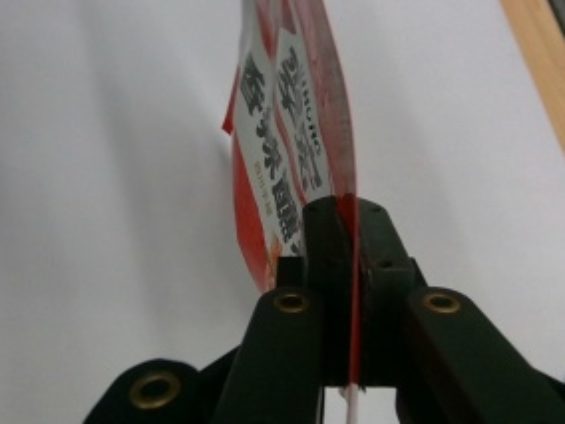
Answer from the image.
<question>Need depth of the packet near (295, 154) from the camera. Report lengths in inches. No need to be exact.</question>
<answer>About 5 in.</answer>
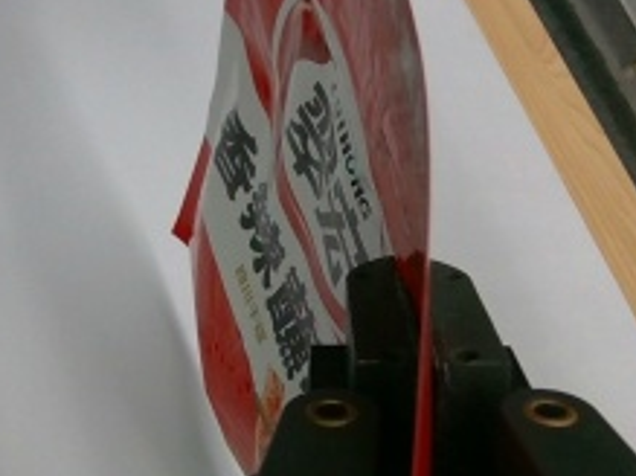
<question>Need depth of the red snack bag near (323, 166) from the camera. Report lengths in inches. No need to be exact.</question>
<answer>About 5 in.</answer>
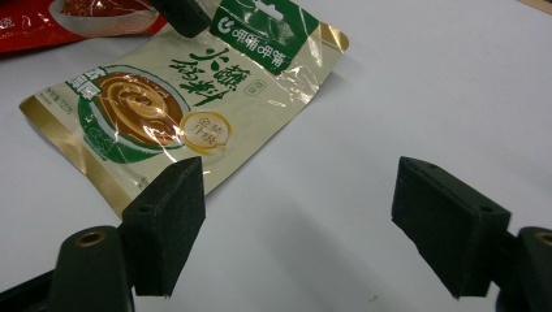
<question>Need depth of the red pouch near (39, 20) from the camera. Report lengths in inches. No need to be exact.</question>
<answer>About 8 in.</answer>
